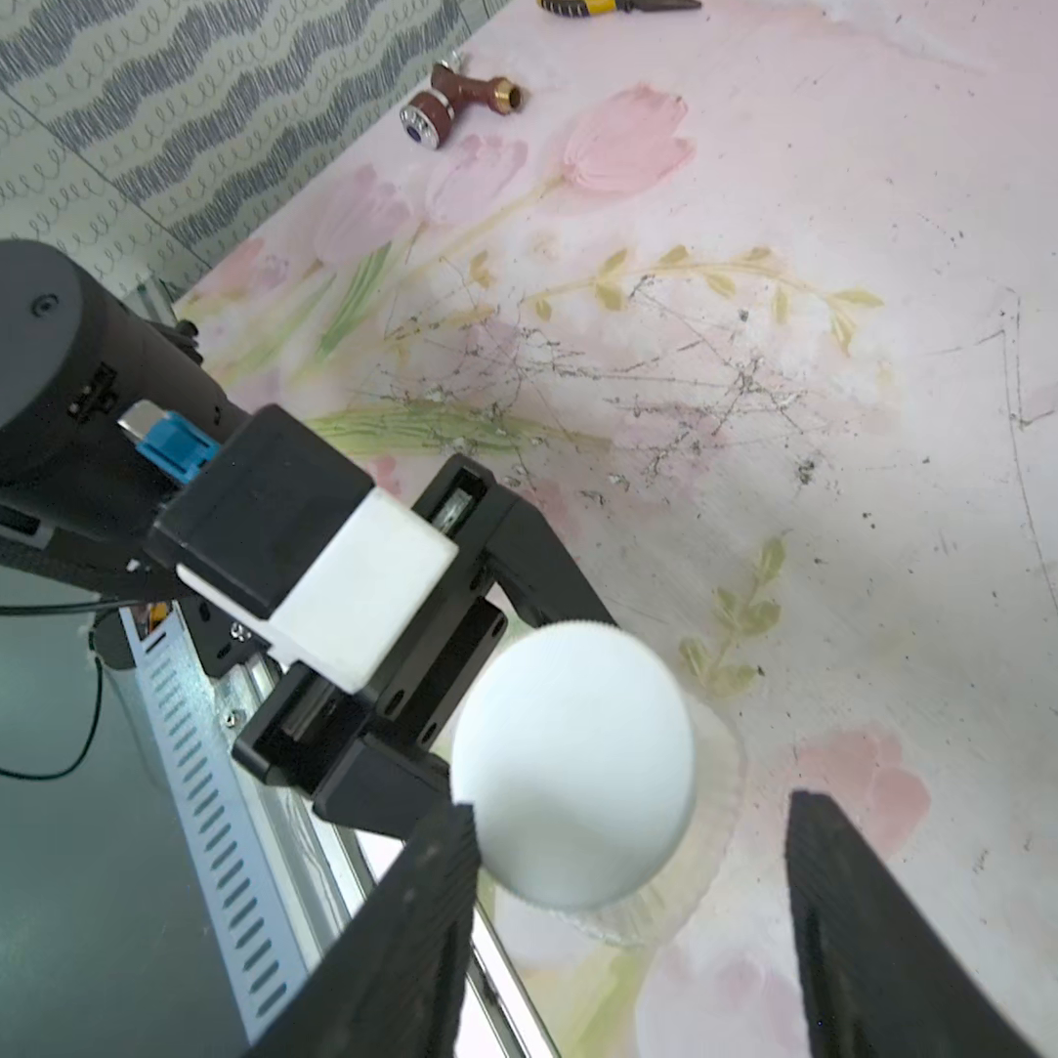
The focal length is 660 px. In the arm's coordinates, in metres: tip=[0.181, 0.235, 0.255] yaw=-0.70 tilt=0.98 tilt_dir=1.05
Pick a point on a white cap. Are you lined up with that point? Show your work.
White cap: at (574, 764)
Where the gripper would land if lowered straight down: (630, 832)
Gap right in the image ≈ -0.006 m
Gap up in the image ≈ 0.007 m
Image right, in the arm's axes = (cos(yaw), sin(yaw)) = (cos(-0.70), sin(-0.70)) = (0.765, -0.644)
Image up, in the arm's axes = (-sin(yaw), cos(yaw)) = (0.644, 0.765)
Move = gap right × image right + gap up × image up = -0.006 × (0.765, -0.644) + 0.007 × (0.644, 0.765) = (0.000, 0.009) m
Goal = tip + move = (0.181, 0.235) + (0.000, 0.009) = (0.181, 0.244) m
Length of the move = √(0.000² + 0.009²) = 0.009 m
Lined up (within 0.02 m)? 0.009 < 0.02, so yes
